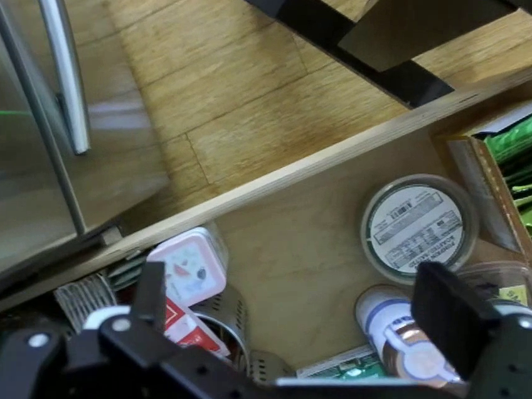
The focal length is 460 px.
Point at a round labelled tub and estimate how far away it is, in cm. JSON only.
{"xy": [416, 229], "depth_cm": 48.8}
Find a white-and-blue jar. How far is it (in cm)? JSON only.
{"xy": [407, 335], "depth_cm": 43.8}
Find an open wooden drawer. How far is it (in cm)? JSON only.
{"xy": [297, 172], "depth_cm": 47.0}
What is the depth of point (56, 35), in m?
0.520
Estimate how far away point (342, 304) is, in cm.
57.5
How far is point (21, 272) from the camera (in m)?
0.408
